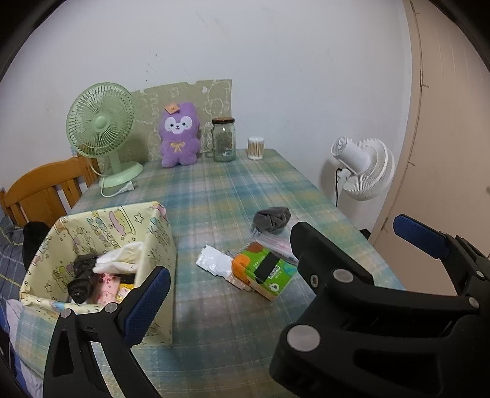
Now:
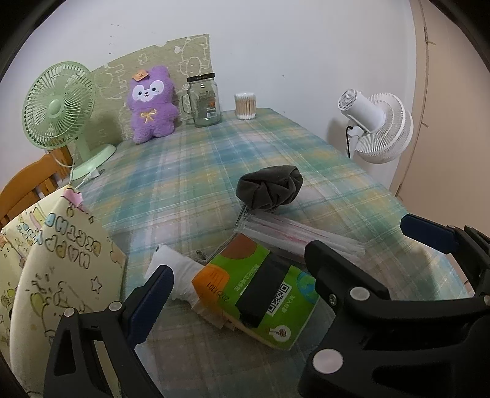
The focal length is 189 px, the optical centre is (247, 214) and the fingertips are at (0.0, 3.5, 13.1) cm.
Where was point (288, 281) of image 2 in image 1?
[278, 265]
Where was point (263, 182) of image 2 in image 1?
[268, 215]
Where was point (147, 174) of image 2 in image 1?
[181, 197]
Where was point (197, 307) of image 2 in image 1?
[229, 278]
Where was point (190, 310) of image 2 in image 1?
[224, 281]
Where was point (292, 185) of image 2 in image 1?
[284, 218]
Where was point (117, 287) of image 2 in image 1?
[174, 268]
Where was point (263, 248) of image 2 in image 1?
[267, 249]
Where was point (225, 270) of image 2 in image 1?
[248, 257]
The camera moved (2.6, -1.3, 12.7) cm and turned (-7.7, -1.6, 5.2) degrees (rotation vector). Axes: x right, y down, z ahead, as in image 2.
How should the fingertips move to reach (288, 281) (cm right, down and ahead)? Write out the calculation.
In image 1: (278, 265)
Lens distortion: small
Without the rotation = (278, 265) rotated by (7.7, 1.6, -5.2) degrees = (286, 236)
Parallax in y = 236 − 281 = -45 px
Pixels from centre = 236 − 214 = 22 px
Depth = (focal length × move down − pixels from centre × move ahead) ÷ parallax = (189 × (-1.3) − 22 × 12.7) ÷ (-45) = (-245.7 − 279.4) ÷ (-45) = -525.1 ÷ (-45) = 11.7 cm
Right of the camera ≈ 2.7 cm
Down from the camera ≈ 4.5 cm
Offset = (right, down, depth) − fingertips = (2.7, 4.5, 11.7) − (0.0, 3.5, 13.1) = (2.7, 1.0, -1.4) cm
Between the fingers? maybe
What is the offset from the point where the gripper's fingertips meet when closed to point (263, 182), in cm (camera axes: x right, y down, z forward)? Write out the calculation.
In image 1: (268, 215)
Lens distortion: small
Without the rotation = (268, 215) rotated by (7.7, 1.6, -5.2) degrees = (272, 187)
Parallax in x = 272 − 263 = 9 px, too small to triangulate
Estimated depth ≈ 15.2 cm
Right of the camera = (x − centre x) × depth ÷ focal length = (263 − 247) × 15.2 ÷ 189 = 1.3 cm
Down from the camera = (y − centre y) × depth ÷ focal length = (182 − 214) × 15.2 ÷ 189 = -2.6 cm
Offset = (right, down, depth) − fingertips = (1.3, -2.6, 15.2) − (0.0, 3.5, 13.1) = (1.3, -6.1, 2.1) cm
Between the fingers? no
